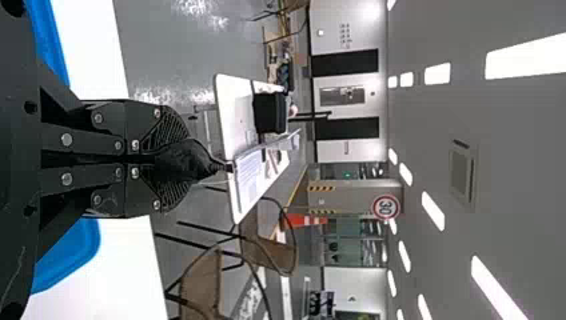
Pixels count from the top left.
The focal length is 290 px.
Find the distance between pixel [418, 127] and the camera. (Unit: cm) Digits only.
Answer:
570.1
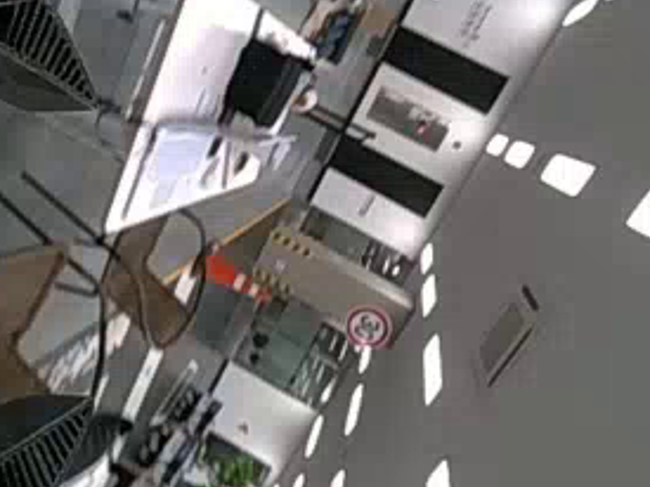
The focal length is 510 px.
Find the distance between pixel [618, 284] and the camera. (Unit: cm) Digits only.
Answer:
305.7
